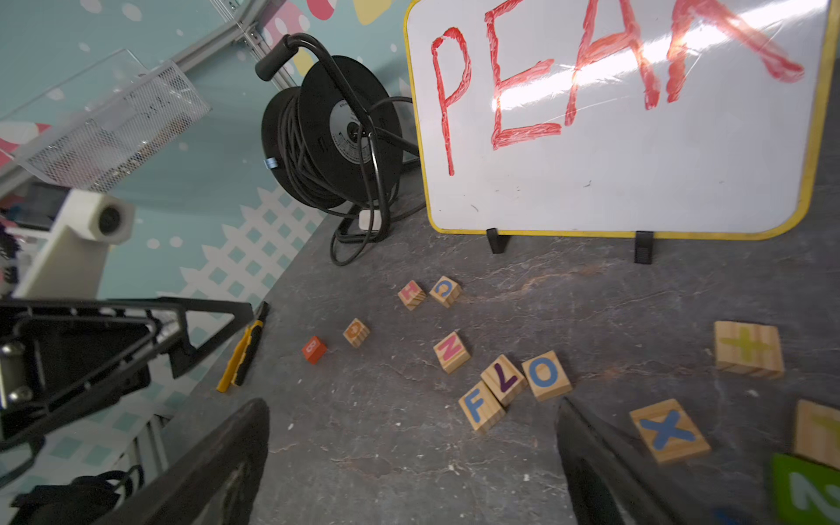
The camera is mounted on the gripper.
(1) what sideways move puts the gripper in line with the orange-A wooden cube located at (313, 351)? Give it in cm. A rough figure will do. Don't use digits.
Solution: Fifteen centimetres left
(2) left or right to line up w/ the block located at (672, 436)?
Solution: Right
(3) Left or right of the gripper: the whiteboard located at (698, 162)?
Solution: Right
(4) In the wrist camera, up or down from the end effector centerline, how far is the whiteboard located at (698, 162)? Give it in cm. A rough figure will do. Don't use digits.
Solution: Four centimetres up
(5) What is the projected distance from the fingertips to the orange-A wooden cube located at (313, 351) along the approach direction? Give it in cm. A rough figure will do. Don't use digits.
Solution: Twenty-seven centimetres
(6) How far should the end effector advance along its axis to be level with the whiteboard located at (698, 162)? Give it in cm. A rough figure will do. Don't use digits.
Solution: Eighteen centimetres
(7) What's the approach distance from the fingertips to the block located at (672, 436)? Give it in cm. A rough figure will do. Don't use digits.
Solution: Six centimetres
